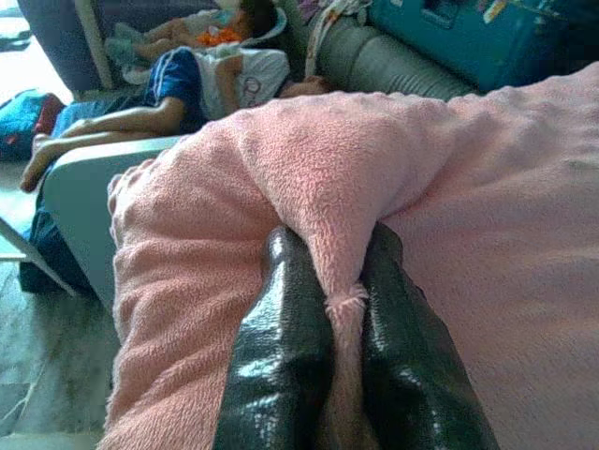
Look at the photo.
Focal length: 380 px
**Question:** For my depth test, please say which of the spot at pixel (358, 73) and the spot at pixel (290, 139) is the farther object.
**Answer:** The spot at pixel (358, 73)

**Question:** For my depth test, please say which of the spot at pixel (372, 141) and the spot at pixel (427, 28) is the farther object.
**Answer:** The spot at pixel (427, 28)

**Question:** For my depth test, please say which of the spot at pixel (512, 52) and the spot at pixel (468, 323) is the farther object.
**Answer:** The spot at pixel (512, 52)

